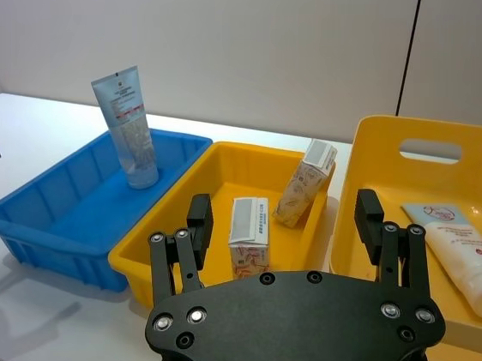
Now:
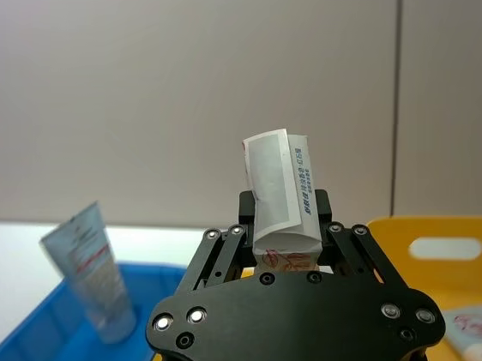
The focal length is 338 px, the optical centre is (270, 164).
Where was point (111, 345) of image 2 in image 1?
[138, 190]
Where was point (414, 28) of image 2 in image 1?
out of view
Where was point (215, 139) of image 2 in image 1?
[240, 36]
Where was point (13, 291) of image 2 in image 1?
[59, 151]
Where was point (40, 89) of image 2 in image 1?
out of view
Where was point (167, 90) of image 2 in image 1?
out of view
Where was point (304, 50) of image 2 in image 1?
out of view
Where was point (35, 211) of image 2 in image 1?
[76, 94]
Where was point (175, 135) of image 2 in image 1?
[205, 29]
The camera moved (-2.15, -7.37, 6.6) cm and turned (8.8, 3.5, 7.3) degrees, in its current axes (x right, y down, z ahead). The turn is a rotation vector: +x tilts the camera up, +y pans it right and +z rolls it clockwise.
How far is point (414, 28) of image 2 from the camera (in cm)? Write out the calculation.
In image 1: out of view, so can't triangulate
Depth: about 37.1 cm
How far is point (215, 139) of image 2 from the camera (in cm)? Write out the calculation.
In image 1: (240, 36)
Lens distortion: small
Corrected for the turn = (240, 36) rotated by (-8.8, -3.5, -7.3) degrees = (209, 97)
Parallax in y = 97 - 139 = -42 px
Pixels from centre = 97 - 164 = -67 px
Depth = (focal length * move down - pixels from centre * move ahead) / parallax = (338 * (-7.37) - (-67) * 6.6) / (-42) = (-2491.06 - (-442.2)) / (-42) = -2048.86 / (-42) = 48.8 cm
